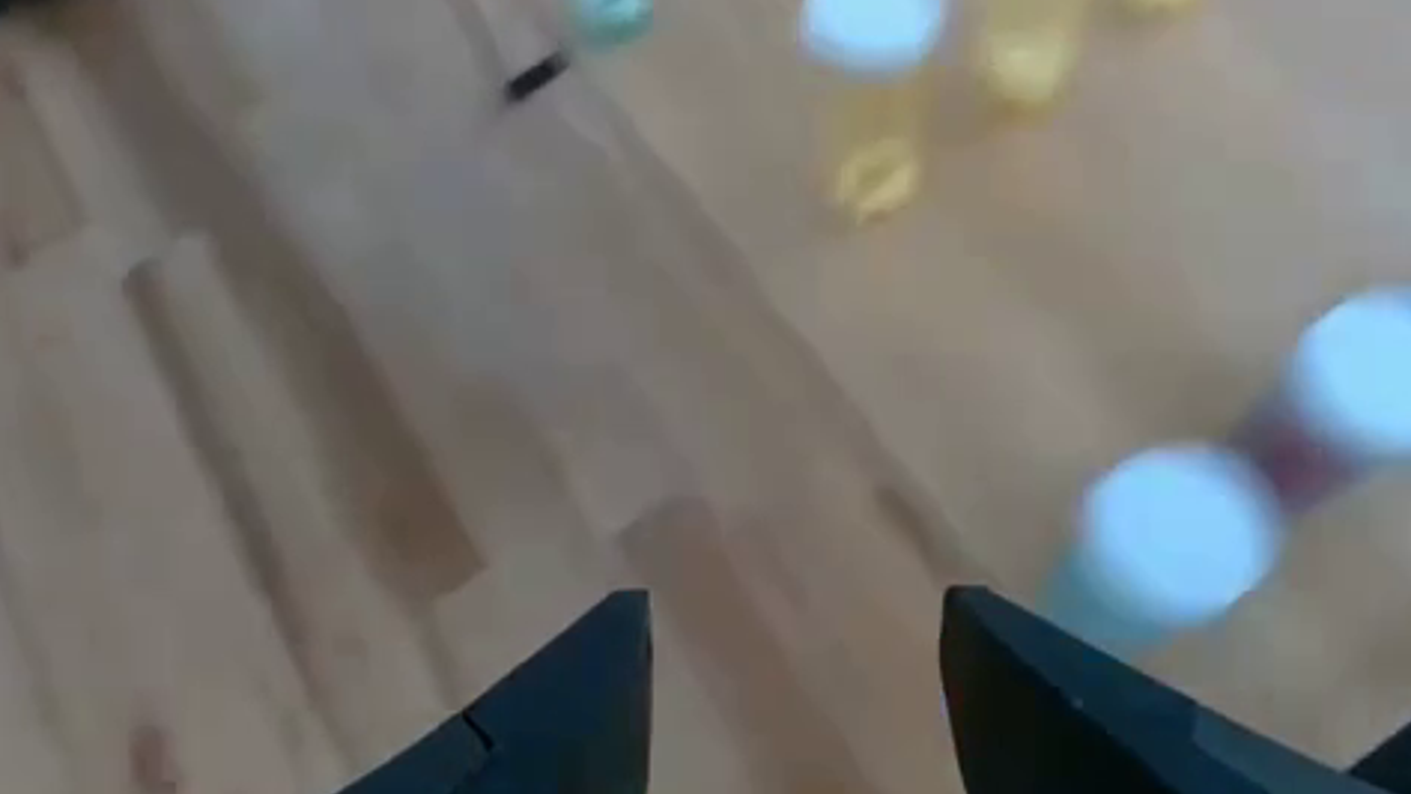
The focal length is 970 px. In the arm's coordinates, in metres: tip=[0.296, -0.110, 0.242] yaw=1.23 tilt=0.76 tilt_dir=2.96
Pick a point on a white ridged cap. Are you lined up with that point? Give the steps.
White ridged cap: pixel (1182, 520)
Spot straight below the gripper: (855, 783)
Gap right in the picture ≈ 0.055 m
Gap up in the picture ≈ 0.024 m
Picture right, in the arm's axes = (cos(yaw), sin(yaw)) = (cos(1.23), sin(1.23)) = (0.334, 0.942)
Picture up, in the arm's axes = (-sin(yaw), cos(yaw)) = (-0.942, 0.334)
Move = gap right × picture right + gap up × picture up = 0.055 × (0.334, 0.942) + 0.024 × (-0.942, 0.334) = (-0.004, 0.060) m
New position = tip + move = (0.296, -0.110) + (-0.004, 0.060) = (0.292, -0.050) m
Length of the move = √((-0.004)² + 0.060²) = 0.060 m
Lined up (within 0.02 m)? 0.060 ≥ 0.02, so no
